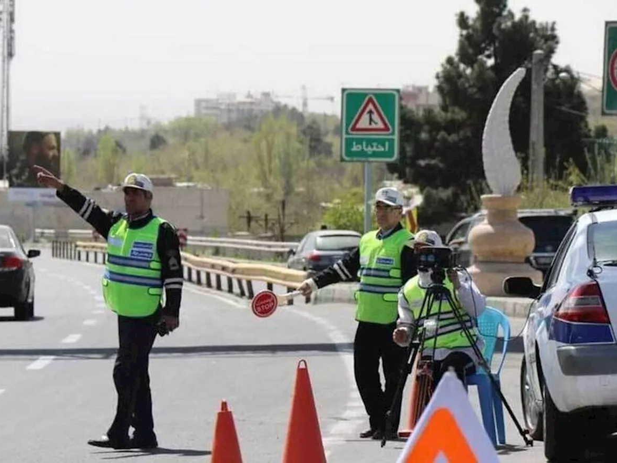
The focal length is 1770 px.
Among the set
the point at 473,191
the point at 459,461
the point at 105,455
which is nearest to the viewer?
the point at 459,461

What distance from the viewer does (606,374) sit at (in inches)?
366

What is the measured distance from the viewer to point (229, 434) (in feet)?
29.0

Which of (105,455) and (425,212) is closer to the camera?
(105,455)

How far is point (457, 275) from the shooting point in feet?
35.0

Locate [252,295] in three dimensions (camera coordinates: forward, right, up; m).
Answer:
(36.41, -1.15, -1.31)

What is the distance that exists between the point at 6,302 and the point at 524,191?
105 feet

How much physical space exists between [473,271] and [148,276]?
1705 centimetres

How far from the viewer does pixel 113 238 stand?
11931 millimetres

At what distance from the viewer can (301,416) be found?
9523 mm

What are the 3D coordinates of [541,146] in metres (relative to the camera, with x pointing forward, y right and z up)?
(50.21, 6.64, 2.41)

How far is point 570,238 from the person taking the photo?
10498mm

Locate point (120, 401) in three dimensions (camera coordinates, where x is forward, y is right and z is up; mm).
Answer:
(11728, -1246, -1125)

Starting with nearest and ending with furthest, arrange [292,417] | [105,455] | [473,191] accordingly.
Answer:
[292,417] < [105,455] < [473,191]

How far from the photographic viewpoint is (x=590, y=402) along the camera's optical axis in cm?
937

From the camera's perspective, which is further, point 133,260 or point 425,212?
point 425,212

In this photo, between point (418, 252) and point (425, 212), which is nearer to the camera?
point (418, 252)

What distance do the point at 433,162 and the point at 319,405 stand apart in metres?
60.3

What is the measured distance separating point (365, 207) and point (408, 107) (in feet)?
171

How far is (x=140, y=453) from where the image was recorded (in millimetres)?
11384

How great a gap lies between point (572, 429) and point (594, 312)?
0.85 metres

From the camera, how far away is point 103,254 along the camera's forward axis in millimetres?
79760

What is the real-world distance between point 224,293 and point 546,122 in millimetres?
38474
